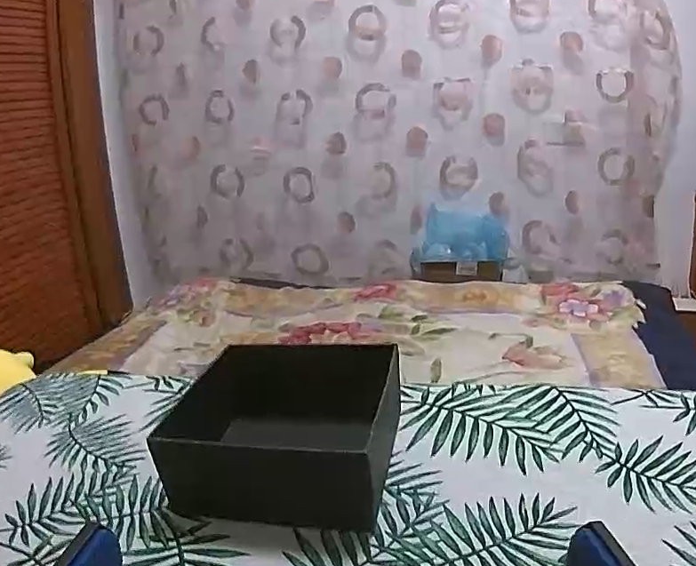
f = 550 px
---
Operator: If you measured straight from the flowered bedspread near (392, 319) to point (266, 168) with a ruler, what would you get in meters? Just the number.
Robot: 1.14
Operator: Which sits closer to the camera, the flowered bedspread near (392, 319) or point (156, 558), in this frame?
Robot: point (156, 558)
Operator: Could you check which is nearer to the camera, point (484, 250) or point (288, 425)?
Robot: point (288, 425)
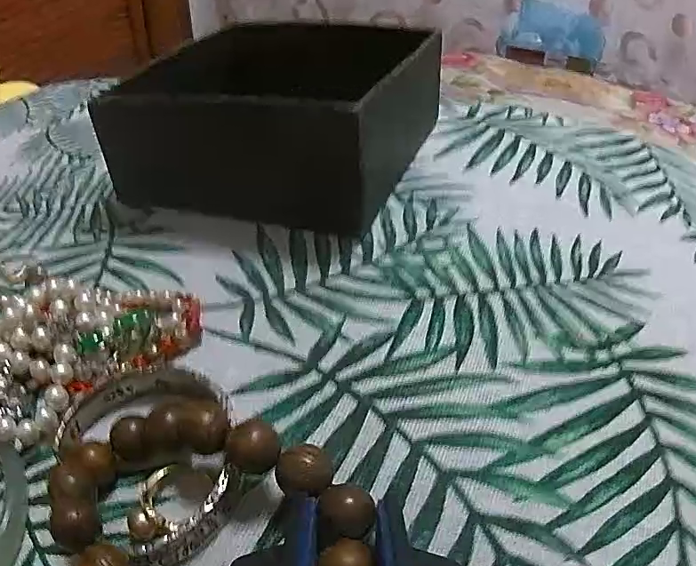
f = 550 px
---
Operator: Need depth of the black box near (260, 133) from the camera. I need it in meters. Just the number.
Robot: 0.20
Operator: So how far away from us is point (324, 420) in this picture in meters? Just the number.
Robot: 0.15
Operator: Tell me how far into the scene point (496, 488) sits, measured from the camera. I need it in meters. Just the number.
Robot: 0.13
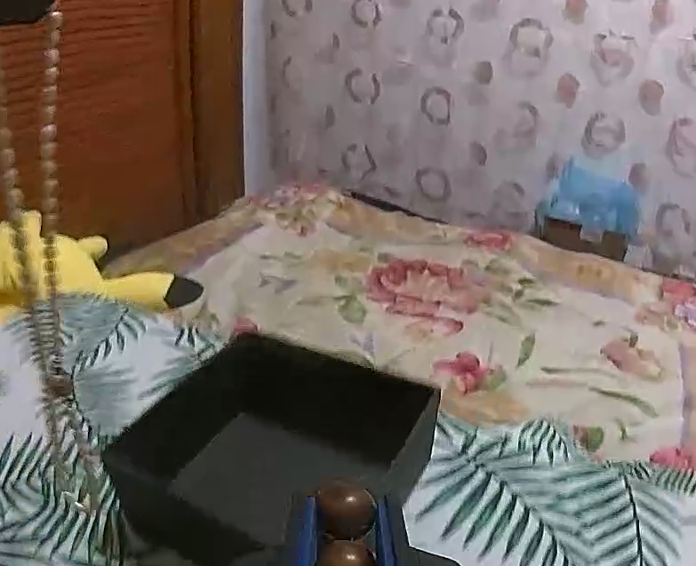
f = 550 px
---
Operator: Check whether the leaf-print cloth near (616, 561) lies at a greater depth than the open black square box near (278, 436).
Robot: No
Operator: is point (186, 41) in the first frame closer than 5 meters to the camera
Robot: Yes
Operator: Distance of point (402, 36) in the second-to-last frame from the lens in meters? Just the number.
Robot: 0.27
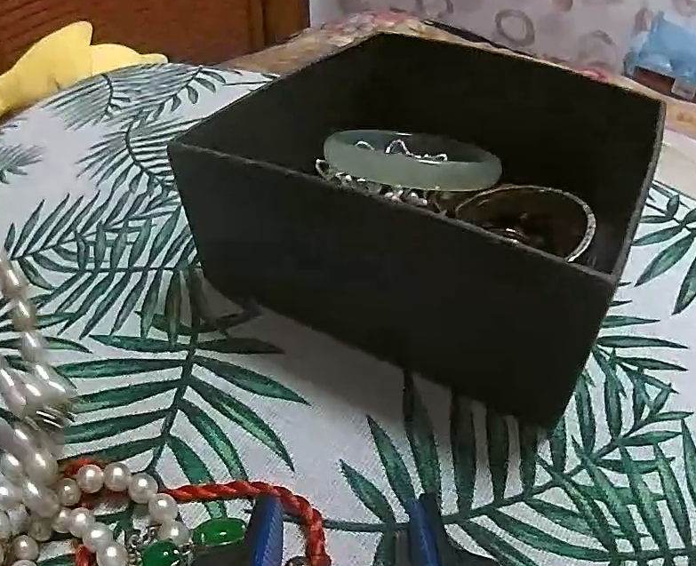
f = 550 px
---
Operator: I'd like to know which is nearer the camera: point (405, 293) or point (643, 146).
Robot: point (405, 293)
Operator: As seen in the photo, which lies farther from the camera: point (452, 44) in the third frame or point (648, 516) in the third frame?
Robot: point (452, 44) in the third frame
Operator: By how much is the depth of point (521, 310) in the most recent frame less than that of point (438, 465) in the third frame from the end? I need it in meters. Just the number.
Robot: 0.02
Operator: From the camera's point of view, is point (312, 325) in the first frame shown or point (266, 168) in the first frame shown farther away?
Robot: point (266, 168) in the first frame shown
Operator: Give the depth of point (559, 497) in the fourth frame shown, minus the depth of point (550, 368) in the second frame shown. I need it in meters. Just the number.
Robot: -0.04
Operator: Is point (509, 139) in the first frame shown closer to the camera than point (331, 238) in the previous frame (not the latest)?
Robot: No
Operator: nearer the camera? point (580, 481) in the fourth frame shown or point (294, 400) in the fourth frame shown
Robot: point (580, 481) in the fourth frame shown
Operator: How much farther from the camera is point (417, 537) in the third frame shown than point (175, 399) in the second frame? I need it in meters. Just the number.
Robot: 0.10
